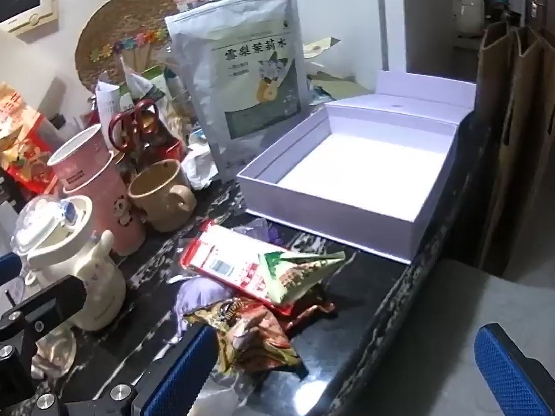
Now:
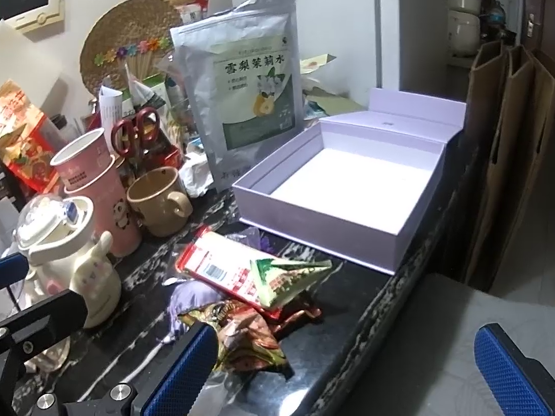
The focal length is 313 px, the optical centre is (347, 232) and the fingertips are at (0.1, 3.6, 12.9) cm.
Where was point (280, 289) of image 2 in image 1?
[291, 283]
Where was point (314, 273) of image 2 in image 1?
[326, 265]
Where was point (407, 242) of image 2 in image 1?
[422, 229]
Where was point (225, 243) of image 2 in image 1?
[232, 236]
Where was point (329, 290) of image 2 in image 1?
[342, 282]
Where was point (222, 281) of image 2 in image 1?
[230, 276]
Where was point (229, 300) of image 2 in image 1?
[238, 298]
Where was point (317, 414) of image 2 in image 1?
[334, 415]
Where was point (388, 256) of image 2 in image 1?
[403, 245]
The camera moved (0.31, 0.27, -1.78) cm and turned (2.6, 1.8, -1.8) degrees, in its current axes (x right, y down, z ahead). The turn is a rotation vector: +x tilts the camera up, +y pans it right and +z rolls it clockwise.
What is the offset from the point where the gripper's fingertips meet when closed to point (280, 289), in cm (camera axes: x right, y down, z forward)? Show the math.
Same point in image 1: (291, 283)
Lens distortion: small
With the camera's turn undone = (291, 283) rotated by (-2.6, -1.8, 1.8) degrees = (278, 296)
Parallax in y = 296 − 289 = 7 px, too small to triangulate
Depth by eye ≈ 26.7 cm
Right of the camera ≈ -5.9 cm
Down from the camera ≈ 4.9 cm
Offset = (right, down, depth) − fingertips = (-5.9, 4.9, 26.7) − (0.1, 3.6, 12.9) = (-6.0, 1.3, 13.8) cm
Between the fingers? no
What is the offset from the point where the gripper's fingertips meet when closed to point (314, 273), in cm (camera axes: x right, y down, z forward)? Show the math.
Same point in image 1: (326, 265)
Lens distortion: small
With the camera's turn undone = (326, 265) rotated by (-2.6, -1.8, 1.8) degrees = (315, 279)
Parallax in y = 279 − 273 = 6 px, too small to triangulate
Depth by eye ≈ 27.0 cm
Right of the camera = (x − centre x) × depth / focal length = (314 − 347) × 27.0 / 313 = -2.8 cm
Down from the camera = (y − centre y) × depth / focal length = (273 − 232) × 27.0 / 313 = 3.5 cm
Offset = (right, down, depth) − fingertips = (-2.8, 3.5, 27.0) − (0.1, 3.6, 12.9) = (-2.9, -0.1, 14.1) cm
Between the fingers? no
